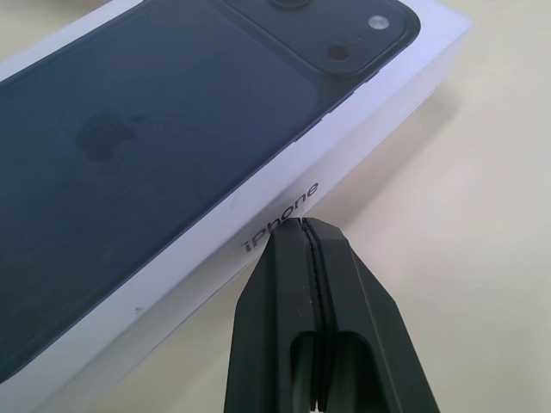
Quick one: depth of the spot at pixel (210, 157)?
0.086 meters

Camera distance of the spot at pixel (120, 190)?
0.083 meters

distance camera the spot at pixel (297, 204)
0.096 meters

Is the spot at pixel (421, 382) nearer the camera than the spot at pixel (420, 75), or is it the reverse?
the spot at pixel (421, 382)

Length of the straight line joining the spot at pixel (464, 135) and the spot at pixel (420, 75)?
0.054 meters

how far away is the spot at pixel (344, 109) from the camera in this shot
0.090 meters

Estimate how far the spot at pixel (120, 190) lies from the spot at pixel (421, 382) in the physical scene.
0.075 meters

